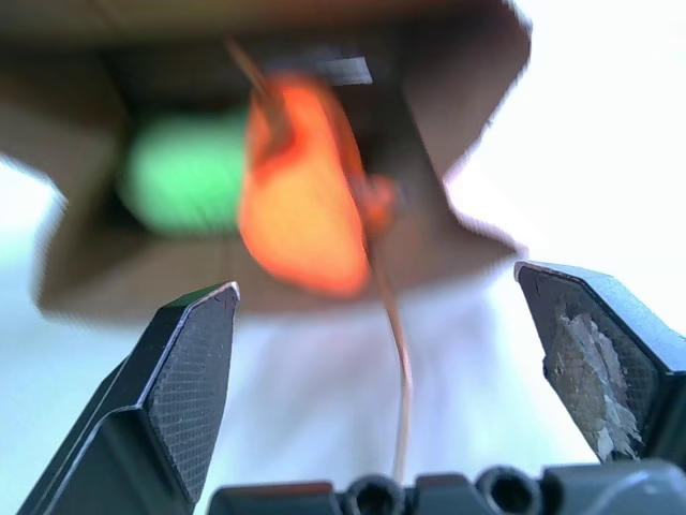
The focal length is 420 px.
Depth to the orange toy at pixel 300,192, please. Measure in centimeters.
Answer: 13.5 centimeters.
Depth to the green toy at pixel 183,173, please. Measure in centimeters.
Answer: 16.4 centimeters.
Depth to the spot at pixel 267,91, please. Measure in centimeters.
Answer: 14.8 centimeters.
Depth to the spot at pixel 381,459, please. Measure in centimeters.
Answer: 12.3 centimeters.
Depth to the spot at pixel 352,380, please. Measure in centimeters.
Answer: 14.1 centimeters.
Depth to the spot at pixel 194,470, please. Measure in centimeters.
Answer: 7.0 centimeters.
